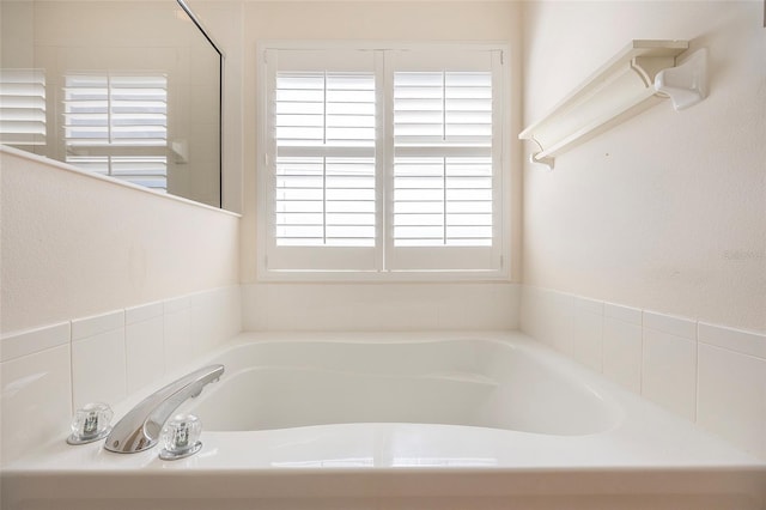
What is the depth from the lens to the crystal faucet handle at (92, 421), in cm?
74.5
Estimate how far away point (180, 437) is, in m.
0.70
